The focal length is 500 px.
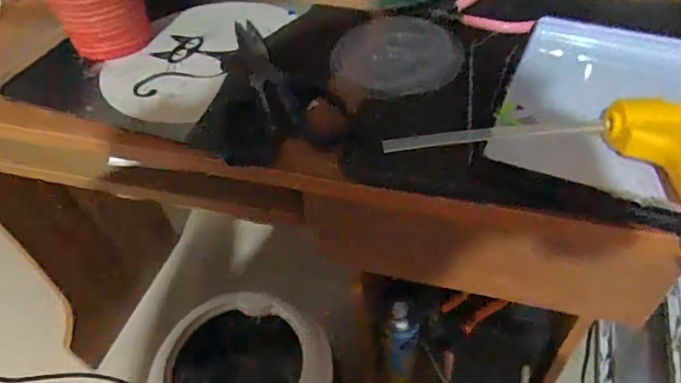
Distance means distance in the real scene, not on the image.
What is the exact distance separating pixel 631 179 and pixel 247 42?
314 mm

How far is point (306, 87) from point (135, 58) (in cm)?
15.5

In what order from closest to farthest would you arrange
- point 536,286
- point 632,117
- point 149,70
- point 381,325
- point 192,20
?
point 632,117 < point 536,286 < point 149,70 < point 192,20 < point 381,325

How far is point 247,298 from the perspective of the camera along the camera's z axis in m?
0.729

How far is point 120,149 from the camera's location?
37.4 cm

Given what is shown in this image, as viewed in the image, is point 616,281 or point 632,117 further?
point 616,281

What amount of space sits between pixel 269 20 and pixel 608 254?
1.100 ft

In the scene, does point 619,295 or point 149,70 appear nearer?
point 619,295

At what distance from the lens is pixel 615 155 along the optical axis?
300 millimetres

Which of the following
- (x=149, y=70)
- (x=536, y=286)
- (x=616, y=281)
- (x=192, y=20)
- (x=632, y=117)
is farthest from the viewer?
(x=192, y=20)

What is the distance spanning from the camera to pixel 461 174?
305 mm

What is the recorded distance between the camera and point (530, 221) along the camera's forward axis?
307 millimetres

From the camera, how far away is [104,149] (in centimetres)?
38.0

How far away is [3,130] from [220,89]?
16.5 cm

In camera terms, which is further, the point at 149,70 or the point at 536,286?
the point at 149,70

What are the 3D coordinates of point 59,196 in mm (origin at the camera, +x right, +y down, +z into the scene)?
(-422, 8, 776)

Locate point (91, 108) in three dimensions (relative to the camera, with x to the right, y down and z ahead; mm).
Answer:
(-187, -62, 389)

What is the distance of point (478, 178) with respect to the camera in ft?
0.990

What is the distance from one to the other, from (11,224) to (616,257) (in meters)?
0.812

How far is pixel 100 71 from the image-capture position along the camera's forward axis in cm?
42.1

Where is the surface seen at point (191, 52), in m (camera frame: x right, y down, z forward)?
(-0.126, -0.117, 0.432)

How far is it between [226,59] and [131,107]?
8.5cm

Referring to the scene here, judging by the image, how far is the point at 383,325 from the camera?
746 millimetres
